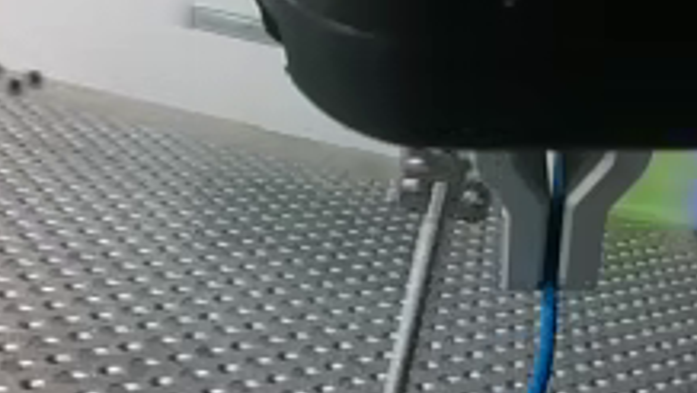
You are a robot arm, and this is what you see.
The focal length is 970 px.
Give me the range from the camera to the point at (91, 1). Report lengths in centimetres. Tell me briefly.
The depth of the point at (91, 1) is 121.1 cm.
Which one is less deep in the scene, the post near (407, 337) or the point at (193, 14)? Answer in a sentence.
Between the post near (407, 337) and the point at (193, 14), the one closer to the camera is the post near (407, 337).
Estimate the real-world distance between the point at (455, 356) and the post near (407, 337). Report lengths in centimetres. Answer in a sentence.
The estimated distance from the post near (407, 337) to the point at (455, 356) is 12.7 cm.
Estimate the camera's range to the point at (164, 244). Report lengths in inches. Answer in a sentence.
The point at (164, 244) has a depth from the camera of 20.0 in.
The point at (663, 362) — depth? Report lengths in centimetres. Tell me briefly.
The depth of the point at (663, 362) is 47.5 cm.
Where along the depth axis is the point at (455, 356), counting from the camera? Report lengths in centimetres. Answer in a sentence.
From the viewpoint of this photo, the point at (455, 356) is 44.6 cm away.
